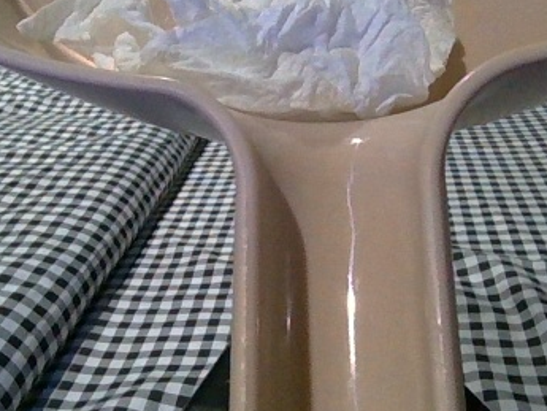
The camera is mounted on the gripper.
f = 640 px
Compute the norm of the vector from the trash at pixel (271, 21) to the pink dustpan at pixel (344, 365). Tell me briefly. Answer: Just about 86mm.
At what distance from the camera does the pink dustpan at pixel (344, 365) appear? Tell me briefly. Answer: Around 84mm.
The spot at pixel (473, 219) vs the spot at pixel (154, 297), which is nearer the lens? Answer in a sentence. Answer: The spot at pixel (154, 297) is in front.
